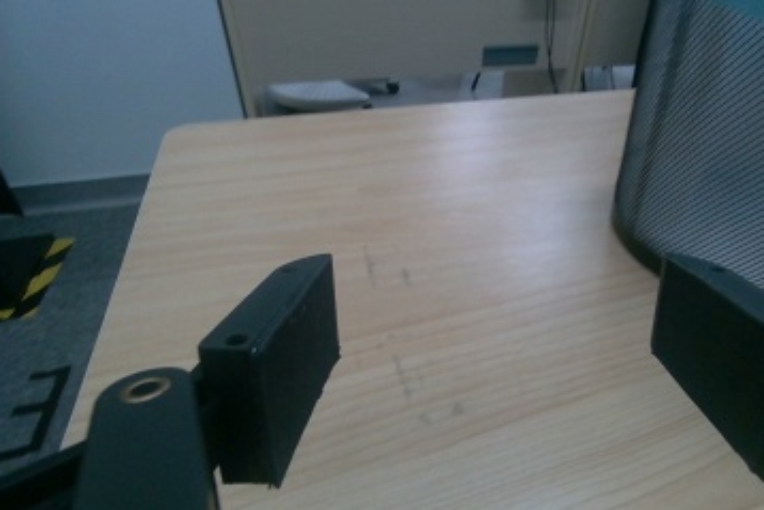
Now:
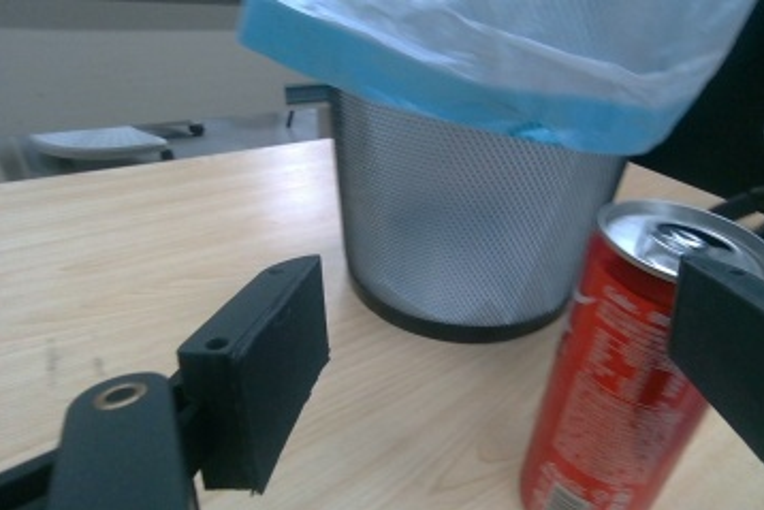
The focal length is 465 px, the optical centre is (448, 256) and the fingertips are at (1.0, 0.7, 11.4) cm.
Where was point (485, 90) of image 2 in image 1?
out of view
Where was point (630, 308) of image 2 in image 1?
out of view
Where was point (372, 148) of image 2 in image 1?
[716, 81]
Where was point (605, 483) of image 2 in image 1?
out of view
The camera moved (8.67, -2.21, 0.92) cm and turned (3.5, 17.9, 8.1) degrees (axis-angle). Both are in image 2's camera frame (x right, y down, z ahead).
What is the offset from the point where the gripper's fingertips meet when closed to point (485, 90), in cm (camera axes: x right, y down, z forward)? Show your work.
Same point in image 1: out of view, so can't triangulate
Depth ~ 20.6 cm
Right of the camera = (x - centre x) * depth / focal length = (485 - 448) * 20.6 / 465 = 1.6 cm
Down from the camera = (y - centre y) * depth / focal length = (90 - 256) * 20.6 / 465 = -7.4 cm
From the fingertips = (right, down, depth) - fingertips = (1.6, -7.4, 20.6) - (1.0, 0.7, 11.4) = (0.6, -8.1, 9.2) cm
Would closing now pinch that exact spot? no
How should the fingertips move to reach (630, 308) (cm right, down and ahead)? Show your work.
Same point in image 1: out of view, so can't triangulate
Depth ~ 12.9 cm
Right of the camera = (x - centre x) * depth / focal length = (630 - 448) * 12.9 / 465 = 5.0 cm
Down from the camera = (y - centre y) * depth / focal length = (308 - 256) * 12.9 / 465 = 1.4 cm
From the fingertips = (right, down, depth) - fingertips = (5.0, 1.4, 12.9) - (1.0, 0.7, 11.4) = (4.0, 0.7, 1.5) cm
Would closing now pinch that exact spot? maybe
